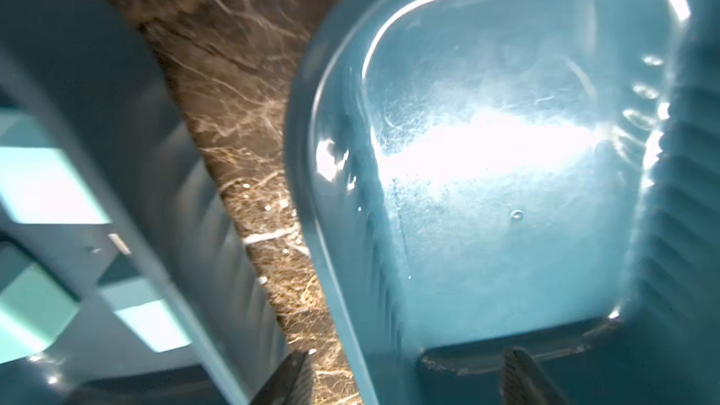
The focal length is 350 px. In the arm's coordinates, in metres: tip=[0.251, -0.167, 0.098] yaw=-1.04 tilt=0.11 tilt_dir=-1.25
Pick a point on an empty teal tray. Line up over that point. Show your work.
Empty teal tray: at (506, 186)
Spot straight below the gripper: (385, 195)
Offset right in the image ≈ 0.059 m
Offset up in the image ≈ 0.000 m
Image right, in the arm's axes = (cos(yaw), sin(yaw)) = (cos(-1.04), sin(-1.04)) = (0.506, -0.862)
Image up, in the arm's axes = (-sin(yaw), cos(yaw)) = (0.862, 0.506)
Move = offset right × image right + offset up × image up = 0.059 × (0.506, -0.862) + 0.000 × (0.862, 0.506) = (0.030, -0.051) m
Target = tip + move = (0.251, -0.167) + (0.030, -0.051) = (0.281, -0.218) m
Length of the move = √(0.030² + (-0.051)²) = 0.059 m
Lined up already (within 0.02 m)? 0.059 ≥ 0.02, so no
